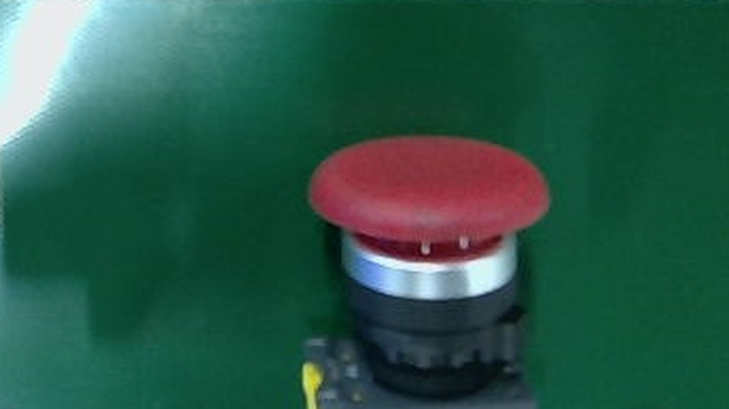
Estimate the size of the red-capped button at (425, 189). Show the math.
Actual span ≈ 4.4 cm
Edge pixels: (310, 189), (547, 189)
Span in the image = 547 − 310 = 237 px
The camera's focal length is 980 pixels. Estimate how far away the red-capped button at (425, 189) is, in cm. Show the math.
Distance from the camera = focal length × actual span / span in the image = 980 × 4.4 / 237 = 18.2 cm
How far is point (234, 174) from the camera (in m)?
0.19
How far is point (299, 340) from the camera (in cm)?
19.1
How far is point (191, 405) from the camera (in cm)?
19.2
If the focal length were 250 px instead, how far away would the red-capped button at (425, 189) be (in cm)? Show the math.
Distance from the camera = focal length × actual span / span in the image = 250 × 4.4 / 237 = 4.6 cm
